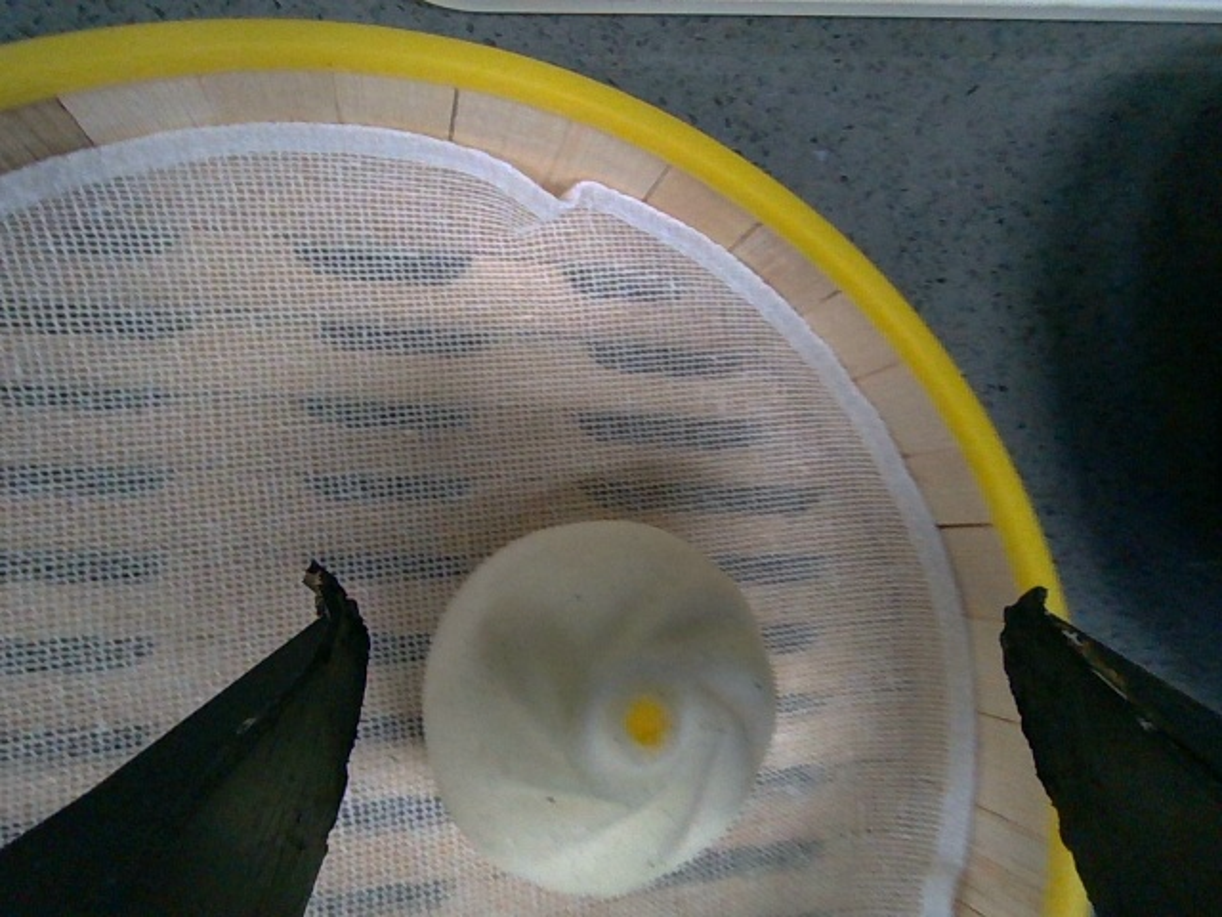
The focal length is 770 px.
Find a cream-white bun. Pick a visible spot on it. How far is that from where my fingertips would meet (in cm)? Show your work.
Where the fingertips would meet: pixel (676, 630), depth ≈ 10.2 cm
Cream-white bun: pixel (594, 707), depth ≈ 9.8 cm
Forward = object depth - fingertip depth = 9.8 - 10.2 = -0.4 cm
Right of the fingertips ≈ -1.1 cm
Down from the fingertips ≈ 0.9 cm
Straight-line distance = √(forward² + right² + down²) = √((-0.4)² + (-1.1)² + 0.9²) = 1.5 cm
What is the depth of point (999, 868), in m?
0.130
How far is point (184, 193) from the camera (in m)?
0.117
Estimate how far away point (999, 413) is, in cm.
19.7
